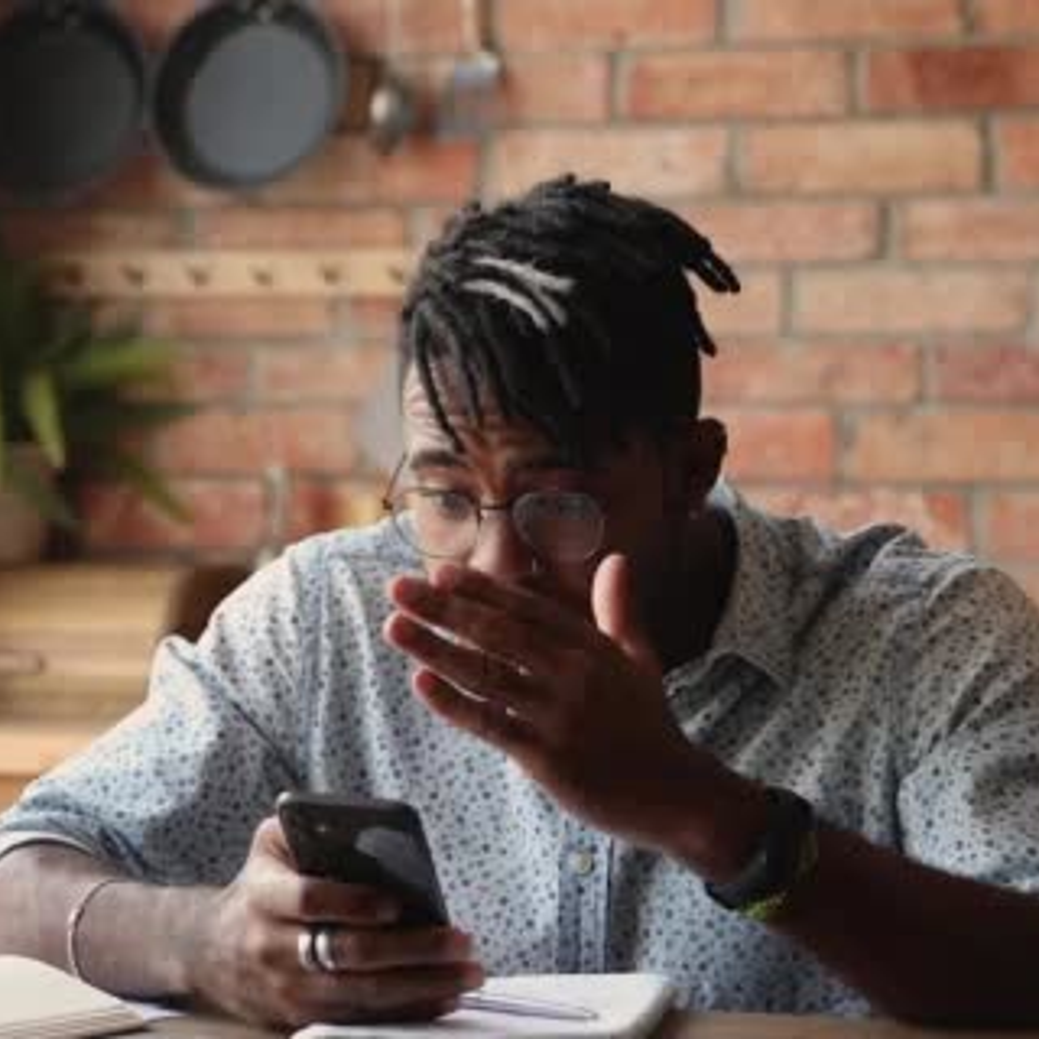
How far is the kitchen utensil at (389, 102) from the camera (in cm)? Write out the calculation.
Edge pixels: (383, 63), (383, 153)
Physical size ~ 11.3 cm
Apparent size = 153 - 63 = 90 px
Focal length ~ 2900 px
Distance = focal length * physical size / apparent size = 2900 * 11.3 / 90 = 364.1 cm
